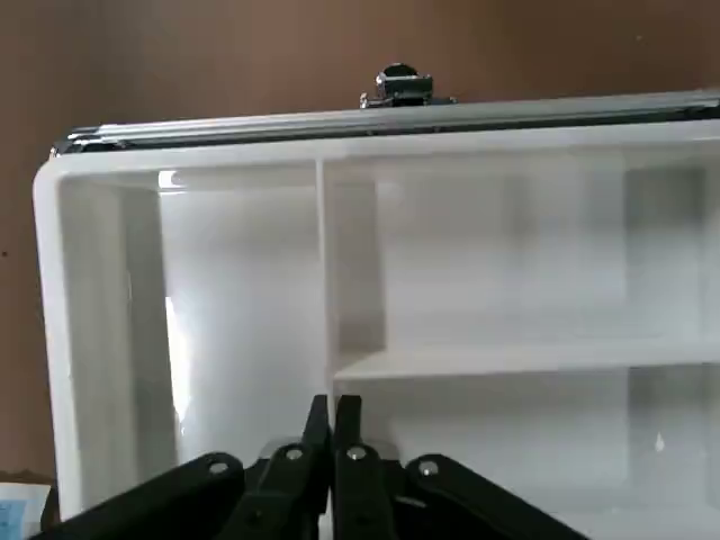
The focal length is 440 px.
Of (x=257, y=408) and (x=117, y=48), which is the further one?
(x=117, y=48)

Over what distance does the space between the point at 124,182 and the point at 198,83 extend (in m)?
0.14

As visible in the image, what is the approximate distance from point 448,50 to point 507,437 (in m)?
0.22

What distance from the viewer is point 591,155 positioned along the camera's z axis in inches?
5.89

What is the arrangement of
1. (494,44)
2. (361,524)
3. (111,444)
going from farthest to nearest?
(494,44)
(111,444)
(361,524)

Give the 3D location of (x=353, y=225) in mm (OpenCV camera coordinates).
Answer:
(-3, -19, 165)

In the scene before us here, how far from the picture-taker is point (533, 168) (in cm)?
16.0

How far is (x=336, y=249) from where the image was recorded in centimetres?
16.5

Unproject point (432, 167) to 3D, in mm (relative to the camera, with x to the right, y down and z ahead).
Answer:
(25, -39, 154)

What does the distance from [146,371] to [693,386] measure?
208 mm

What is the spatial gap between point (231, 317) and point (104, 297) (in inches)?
1.75

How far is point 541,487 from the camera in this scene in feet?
0.55

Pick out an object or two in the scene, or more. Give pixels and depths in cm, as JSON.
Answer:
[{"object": "white partition", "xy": [473, 281], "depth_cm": 16.6}]

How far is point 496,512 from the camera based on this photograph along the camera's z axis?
0.284ft

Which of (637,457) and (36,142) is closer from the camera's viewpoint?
(637,457)

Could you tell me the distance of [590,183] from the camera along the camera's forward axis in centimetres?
16.2

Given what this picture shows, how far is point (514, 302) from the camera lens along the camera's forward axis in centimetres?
16.6

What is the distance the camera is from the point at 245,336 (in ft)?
0.56
